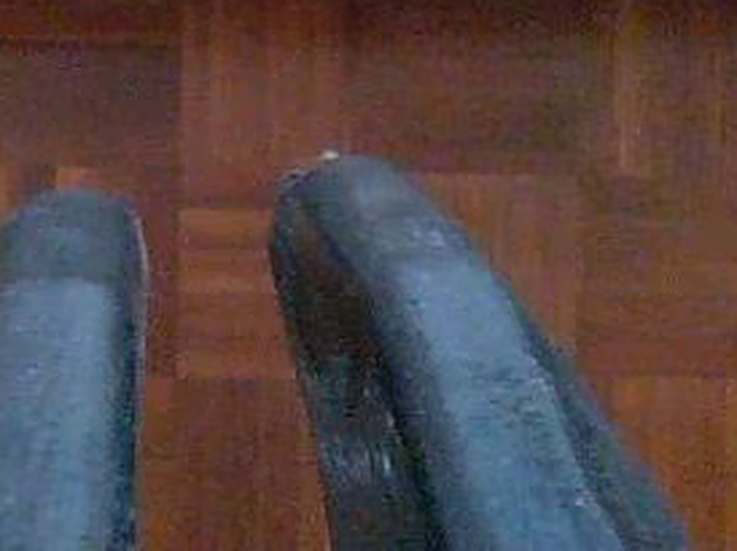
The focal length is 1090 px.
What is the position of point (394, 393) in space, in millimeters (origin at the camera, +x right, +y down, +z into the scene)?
(1, 7, 70)

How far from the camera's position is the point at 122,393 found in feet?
0.216

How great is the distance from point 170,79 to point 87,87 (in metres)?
0.054

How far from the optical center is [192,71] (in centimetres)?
67.7

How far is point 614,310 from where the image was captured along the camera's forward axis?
2.526 feet

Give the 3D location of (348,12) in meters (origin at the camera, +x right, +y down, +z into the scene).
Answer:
(-0.015, -0.171, 0.694)

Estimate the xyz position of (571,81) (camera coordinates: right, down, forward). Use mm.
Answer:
(133, -131, 741)

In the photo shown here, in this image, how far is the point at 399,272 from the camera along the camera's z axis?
2.94 inches

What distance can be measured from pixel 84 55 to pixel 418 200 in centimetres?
61.7

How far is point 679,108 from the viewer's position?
76.5cm

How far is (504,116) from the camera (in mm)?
733

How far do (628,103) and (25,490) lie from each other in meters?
0.733

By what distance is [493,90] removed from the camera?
28.66 inches

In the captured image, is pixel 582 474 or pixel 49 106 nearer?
pixel 582 474

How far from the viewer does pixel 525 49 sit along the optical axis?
2.394ft

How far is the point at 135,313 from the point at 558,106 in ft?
2.270

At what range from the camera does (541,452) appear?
0.209ft

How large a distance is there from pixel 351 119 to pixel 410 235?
2.094 ft

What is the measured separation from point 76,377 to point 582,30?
71.3 centimetres
